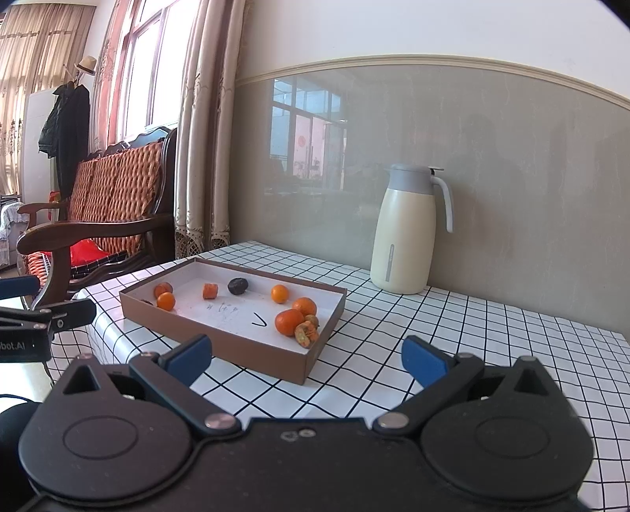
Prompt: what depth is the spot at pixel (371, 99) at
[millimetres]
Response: The estimated depth of the spot at pixel (371, 99) from the camera is 649mm.

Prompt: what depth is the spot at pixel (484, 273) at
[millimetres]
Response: The estimated depth of the spot at pixel (484, 273) from the camera is 601mm.

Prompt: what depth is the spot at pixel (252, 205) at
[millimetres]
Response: The estimated depth of the spot at pixel (252, 205) from the camera is 934mm.

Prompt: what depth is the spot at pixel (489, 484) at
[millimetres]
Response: The estimated depth of the spot at pixel (489, 484) from the camera is 33mm.

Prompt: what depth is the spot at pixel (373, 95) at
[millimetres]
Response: The estimated depth of the spot at pixel (373, 95) from the camera is 644mm.

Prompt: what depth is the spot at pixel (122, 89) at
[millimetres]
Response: The estimated depth of the spot at pixel (122, 89) from the camera is 1539mm.

